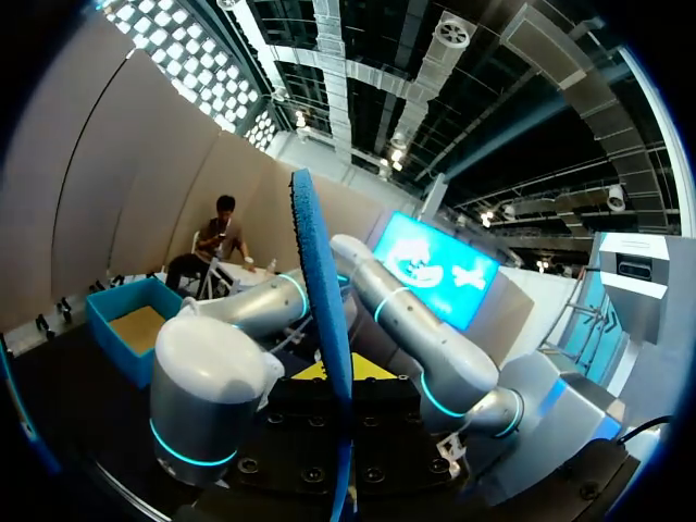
farther one between point (410,177) and point (215,239) - point (410,177)
point (330,159) range from camera - 24.2 ft
z offset point (488,138) from point (512,109) - 3.1 ft
point (501,332) camera depth - 7.0 ft
point (330,159) to point (512,109) straight line - 19.7 ft
